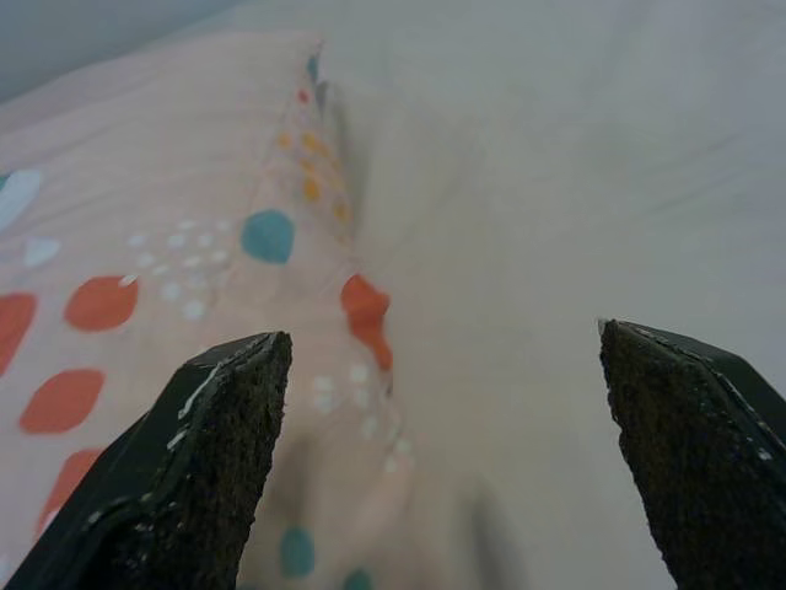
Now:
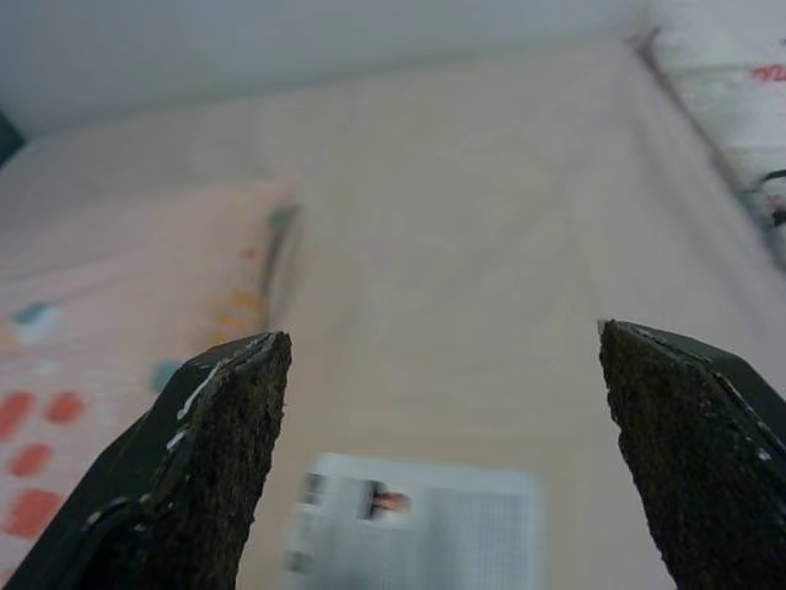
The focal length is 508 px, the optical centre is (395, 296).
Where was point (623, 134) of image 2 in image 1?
out of view
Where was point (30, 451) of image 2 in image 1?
[55, 384]
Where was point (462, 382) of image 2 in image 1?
[697, 166]
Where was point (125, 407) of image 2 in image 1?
[215, 281]
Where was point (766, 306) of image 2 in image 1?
out of view
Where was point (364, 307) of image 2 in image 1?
[484, 141]
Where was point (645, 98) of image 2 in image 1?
out of view
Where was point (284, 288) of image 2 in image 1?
[355, 161]
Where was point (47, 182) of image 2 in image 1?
out of view
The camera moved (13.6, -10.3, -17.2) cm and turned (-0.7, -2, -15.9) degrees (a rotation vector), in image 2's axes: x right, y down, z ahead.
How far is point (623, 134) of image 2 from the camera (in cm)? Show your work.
Same point in image 1: out of view, so can't triangulate
Estimated depth ≈ 62.4 cm
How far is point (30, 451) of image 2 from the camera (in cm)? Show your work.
Same point in image 1: (55, 384)
Lens distortion: small
Corrected for the turn = (55, 384) rotated by (0.7, 2, 15.9) degrees = (70, 284)
Parallax in y = 284 - 451 = -167 px
Pixels from centre = 284 - 296 = -12 px
Depth = (focal length * move down - pixels from centre * move ahead) / parallax = (508 * (-10.3) - (-12) * (-17.2)) / (-167) = (-5232.4 - 206.4) / (-167) = -5438.8 / (-167) = 32.6 cm
